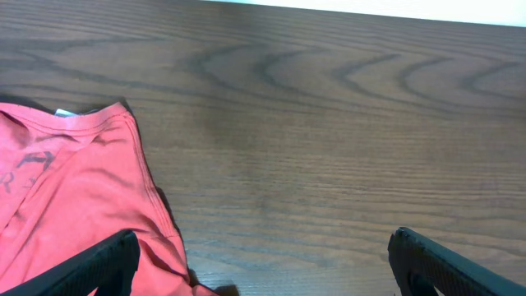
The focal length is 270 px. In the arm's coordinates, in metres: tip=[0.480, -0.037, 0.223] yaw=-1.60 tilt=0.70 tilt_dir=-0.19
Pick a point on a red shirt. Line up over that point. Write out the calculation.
Red shirt: at (146, 228)
Where the gripper would land: (236, 220)
Error right in the picture ~ -0.100 m
Error up in the picture ~ -0.011 m
Picture right, in the arm's axes = (cos(yaw), sin(yaw)) = (cos(-1.60), sin(-1.60)) = (-0.029, -1.000)
Picture up, in the arm's axes = (-sin(yaw), cos(yaw)) = (1.000, -0.029)
Move = error right * picture right + error up * picture up = -0.100 * (-0.029, -1.000) + (-0.011) * (1.000, -0.029) = (-0.008, 0.100) m
Goal = tip + move = (0.480, -0.037) + (-0.008, 0.100) = (0.472, 0.063) m
Distance to move = sqrt((-0.008)**2 + 0.100**2) = 0.100 m
Already lined up (within 0.02 m)? 0.100 >= 0.02, so no
